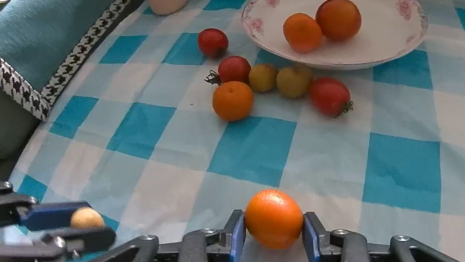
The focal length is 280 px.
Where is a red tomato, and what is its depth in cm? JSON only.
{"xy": [330, 95], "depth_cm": 20.2}
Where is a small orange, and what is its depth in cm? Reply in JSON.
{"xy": [233, 97], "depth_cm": 21.1}
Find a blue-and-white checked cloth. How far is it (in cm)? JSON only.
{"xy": [452, 151], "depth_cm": 18.1}
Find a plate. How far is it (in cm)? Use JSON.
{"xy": [393, 20], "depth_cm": 25.5}
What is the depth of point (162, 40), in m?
0.315
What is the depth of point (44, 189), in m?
0.216
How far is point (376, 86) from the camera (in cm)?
22.7
